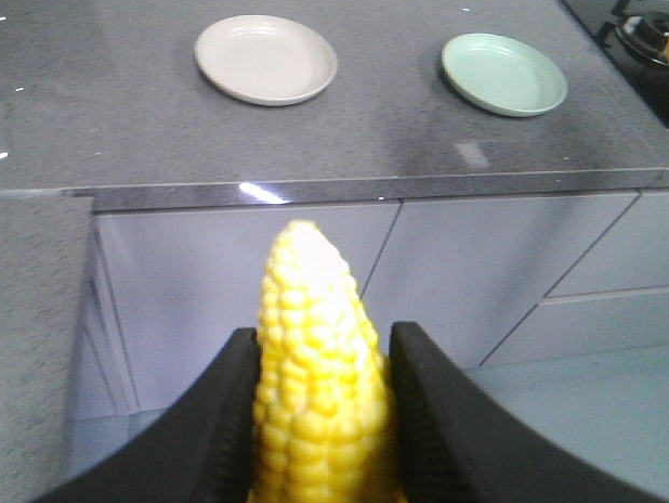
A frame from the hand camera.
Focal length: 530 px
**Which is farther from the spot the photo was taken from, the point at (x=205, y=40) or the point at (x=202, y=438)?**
point at (x=205, y=40)

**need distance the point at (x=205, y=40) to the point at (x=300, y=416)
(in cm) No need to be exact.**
77

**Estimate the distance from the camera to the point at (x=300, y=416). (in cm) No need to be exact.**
8

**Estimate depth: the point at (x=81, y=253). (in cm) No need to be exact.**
55

